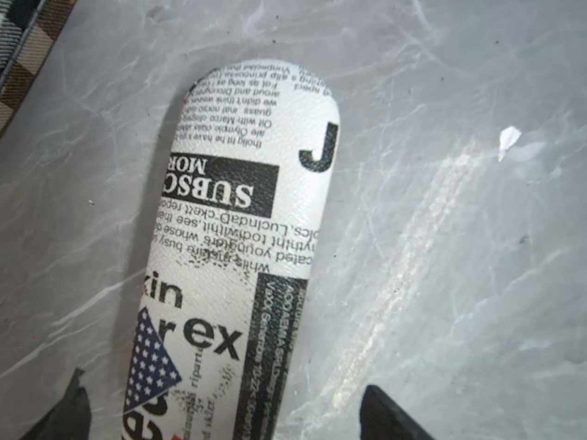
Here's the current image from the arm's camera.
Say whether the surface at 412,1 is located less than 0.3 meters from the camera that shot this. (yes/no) yes
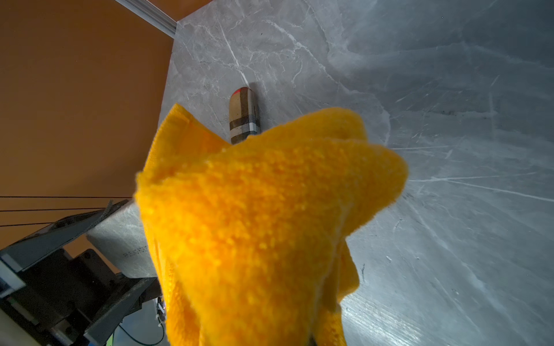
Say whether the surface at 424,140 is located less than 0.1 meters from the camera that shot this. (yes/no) no
